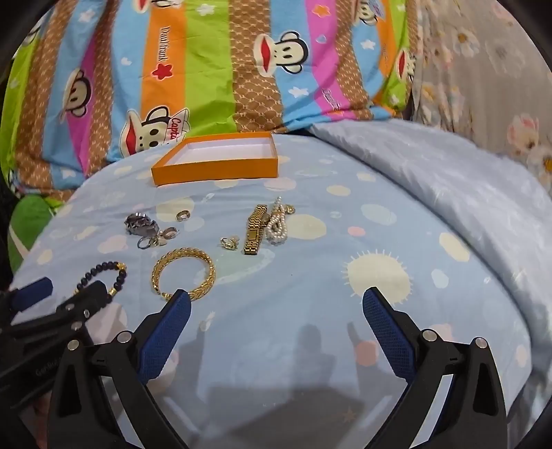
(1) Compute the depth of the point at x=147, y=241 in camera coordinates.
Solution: Around 20.5 centimeters.
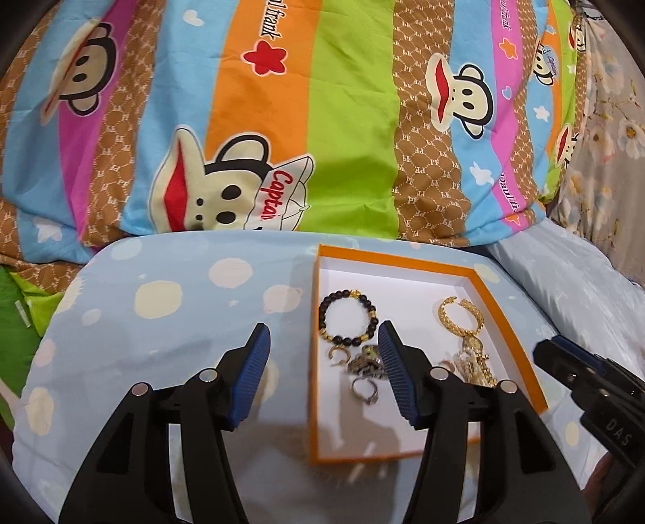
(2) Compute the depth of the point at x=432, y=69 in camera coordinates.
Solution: Around 34.3 centimeters.
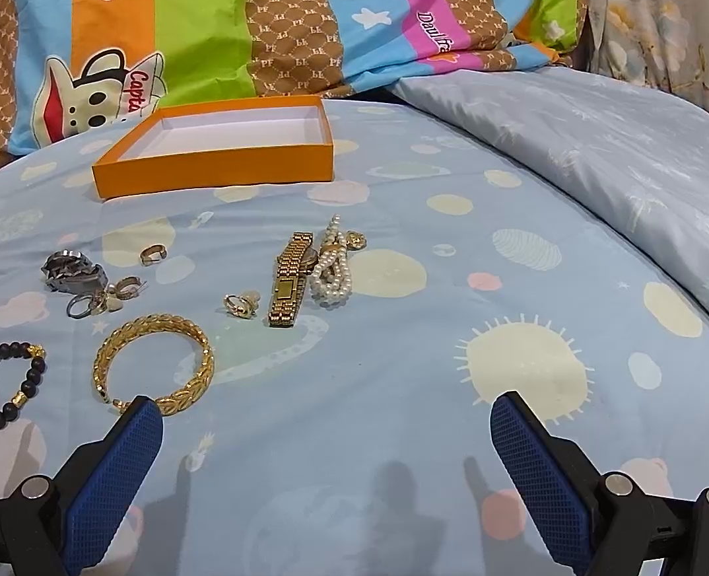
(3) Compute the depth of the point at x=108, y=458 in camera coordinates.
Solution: Around 7.3 centimeters.
